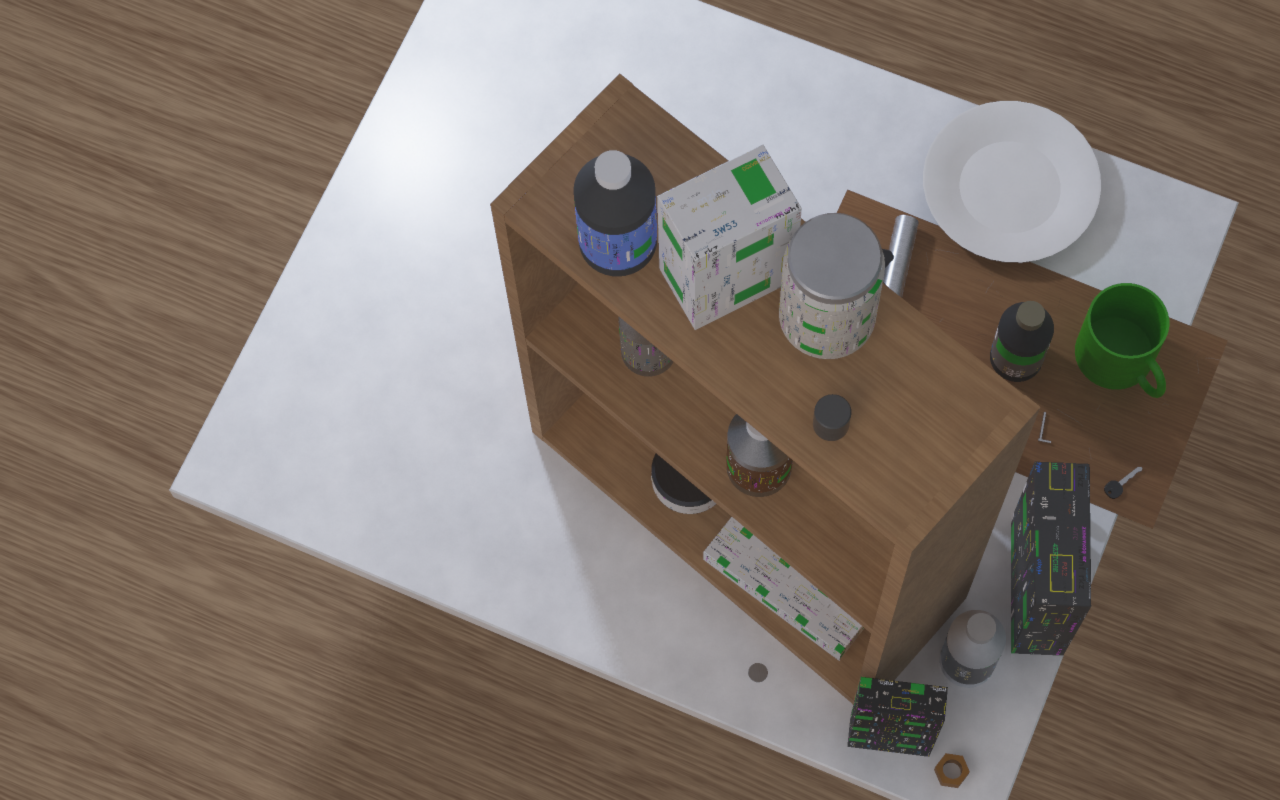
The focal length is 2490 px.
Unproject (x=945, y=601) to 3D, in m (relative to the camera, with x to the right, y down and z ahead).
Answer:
(0.317, 0.209, 2.582)

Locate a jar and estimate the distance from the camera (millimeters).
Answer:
(831, 285), 2044 millimeters

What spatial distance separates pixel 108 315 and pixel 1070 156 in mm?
1472

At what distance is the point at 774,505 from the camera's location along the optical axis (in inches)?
96.02

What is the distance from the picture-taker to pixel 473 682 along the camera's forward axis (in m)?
3.420

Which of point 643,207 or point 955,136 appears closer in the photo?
point 643,207

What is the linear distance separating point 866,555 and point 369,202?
82.0cm

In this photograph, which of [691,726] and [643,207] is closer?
[643,207]

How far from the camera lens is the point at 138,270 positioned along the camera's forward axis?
3640 millimetres

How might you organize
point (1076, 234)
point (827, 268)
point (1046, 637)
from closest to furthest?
1. point (827, 268)
2. point (1046, 637)
3. point (1076, 234)

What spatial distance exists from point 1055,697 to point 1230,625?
26.5 cm

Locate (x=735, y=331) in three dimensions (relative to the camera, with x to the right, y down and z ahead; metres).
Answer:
(0.084, -0.060, 2.178)

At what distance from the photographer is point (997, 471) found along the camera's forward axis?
2.208 metres

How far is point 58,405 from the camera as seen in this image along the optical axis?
357.1cm

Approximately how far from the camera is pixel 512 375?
283.2 centimetres

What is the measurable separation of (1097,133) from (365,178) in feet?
4.152

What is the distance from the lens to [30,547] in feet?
11.479

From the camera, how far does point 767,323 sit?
2.180m
